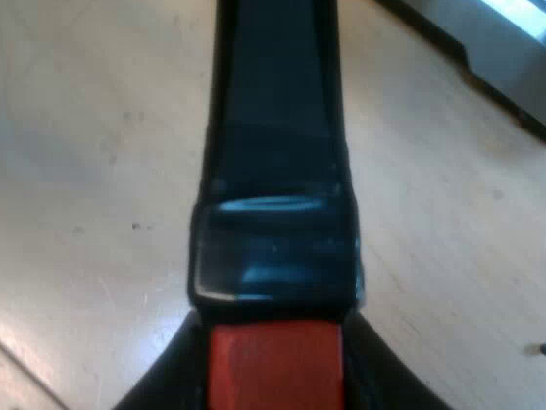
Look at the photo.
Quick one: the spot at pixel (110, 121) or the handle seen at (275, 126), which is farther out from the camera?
spot at pixel (110, 121)

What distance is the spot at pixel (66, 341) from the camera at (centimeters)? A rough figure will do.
28

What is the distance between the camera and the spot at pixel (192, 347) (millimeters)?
91

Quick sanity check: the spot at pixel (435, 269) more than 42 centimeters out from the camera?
no

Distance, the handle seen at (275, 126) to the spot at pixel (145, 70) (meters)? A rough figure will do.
0.23

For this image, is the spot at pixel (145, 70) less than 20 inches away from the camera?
yes

